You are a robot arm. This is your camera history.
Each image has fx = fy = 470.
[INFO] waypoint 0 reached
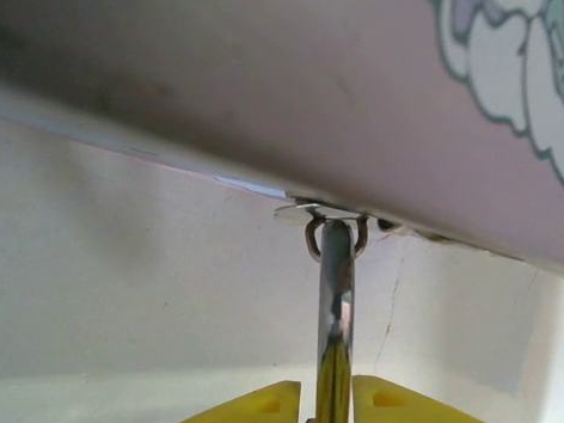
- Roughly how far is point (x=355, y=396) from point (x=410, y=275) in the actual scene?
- About 9.4 cm
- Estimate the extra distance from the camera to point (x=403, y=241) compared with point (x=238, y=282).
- About 4.4 cm
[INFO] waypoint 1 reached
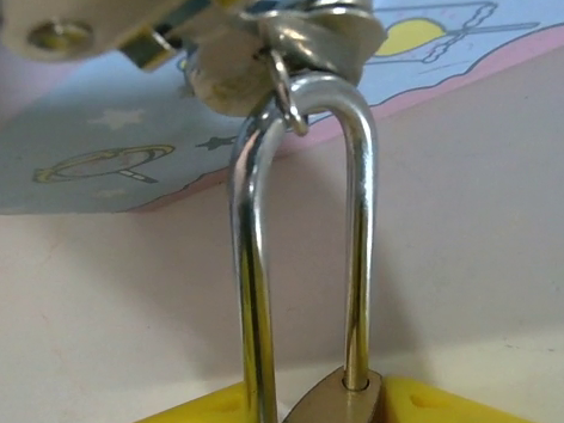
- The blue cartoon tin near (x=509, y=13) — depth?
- About 6.1 cm
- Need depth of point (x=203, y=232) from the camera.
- About 11.9 cm
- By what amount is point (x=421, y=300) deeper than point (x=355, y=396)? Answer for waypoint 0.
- About 9.5 cm
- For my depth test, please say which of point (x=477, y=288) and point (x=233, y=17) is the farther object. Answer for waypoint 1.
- Point (x=477, y=288)
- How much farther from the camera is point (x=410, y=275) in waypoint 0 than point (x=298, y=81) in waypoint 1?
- 11.4 cm
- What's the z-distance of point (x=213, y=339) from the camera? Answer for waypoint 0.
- About 11.5 cm
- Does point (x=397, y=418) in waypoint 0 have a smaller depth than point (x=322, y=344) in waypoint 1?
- Yes
